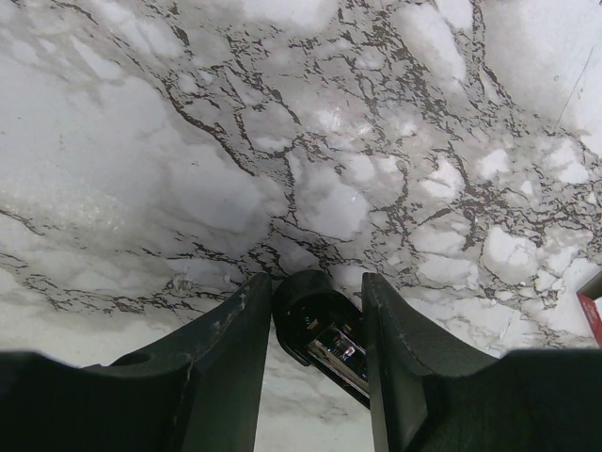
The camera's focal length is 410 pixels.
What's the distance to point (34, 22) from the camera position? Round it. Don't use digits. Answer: eleven centimetres
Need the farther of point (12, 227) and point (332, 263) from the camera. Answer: point (332, 263)
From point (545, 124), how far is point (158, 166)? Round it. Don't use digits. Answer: fifteen centimetres
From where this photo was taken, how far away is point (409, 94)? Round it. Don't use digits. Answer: fourteen centimetres
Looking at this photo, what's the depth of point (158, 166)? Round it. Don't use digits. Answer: thirteen centimetres
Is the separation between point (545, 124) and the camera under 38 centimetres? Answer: yes
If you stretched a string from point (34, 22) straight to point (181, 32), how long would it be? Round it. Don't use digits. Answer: four centimetres
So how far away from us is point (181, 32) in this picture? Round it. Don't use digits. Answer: twelve centimetres
